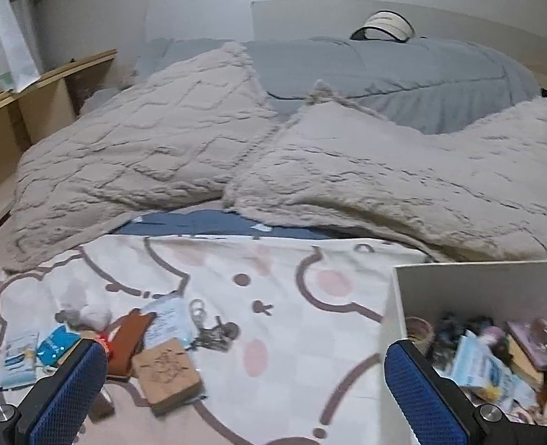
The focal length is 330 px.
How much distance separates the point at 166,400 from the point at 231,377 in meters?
0.078

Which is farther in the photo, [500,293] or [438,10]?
[438,10]

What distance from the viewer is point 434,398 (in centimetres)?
7.2

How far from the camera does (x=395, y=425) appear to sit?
216mm

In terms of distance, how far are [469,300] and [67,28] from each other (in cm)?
157.4

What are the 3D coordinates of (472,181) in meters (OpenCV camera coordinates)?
(0.321, -0.071, 0.460)

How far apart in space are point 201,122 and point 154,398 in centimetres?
56.2

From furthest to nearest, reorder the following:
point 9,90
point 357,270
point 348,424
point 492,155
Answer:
point 9,90 > point 492,155 > point 357,270 > point 348,424

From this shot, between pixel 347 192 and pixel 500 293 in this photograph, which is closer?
pixel 500 293

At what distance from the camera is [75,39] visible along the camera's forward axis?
104.7 centimetres

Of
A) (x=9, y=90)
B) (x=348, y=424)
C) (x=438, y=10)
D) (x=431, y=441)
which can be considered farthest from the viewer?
(x=438, y=10)

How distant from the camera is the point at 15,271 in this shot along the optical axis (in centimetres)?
46.4

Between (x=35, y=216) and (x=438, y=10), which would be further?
(x=438, y=10)

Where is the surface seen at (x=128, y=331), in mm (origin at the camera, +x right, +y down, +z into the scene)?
(-186, 139, 377)

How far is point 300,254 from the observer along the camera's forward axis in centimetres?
47.1

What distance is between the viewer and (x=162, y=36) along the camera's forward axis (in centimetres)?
104.9

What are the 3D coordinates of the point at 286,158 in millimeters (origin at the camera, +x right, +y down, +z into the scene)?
(25, -118, 598)

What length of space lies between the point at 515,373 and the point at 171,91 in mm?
810

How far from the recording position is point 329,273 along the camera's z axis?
446 millimetres

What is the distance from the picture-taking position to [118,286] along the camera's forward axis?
456 mm

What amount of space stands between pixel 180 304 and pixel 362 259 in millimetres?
254

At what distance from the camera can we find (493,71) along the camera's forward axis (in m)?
0.679

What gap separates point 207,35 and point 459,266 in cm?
111.8
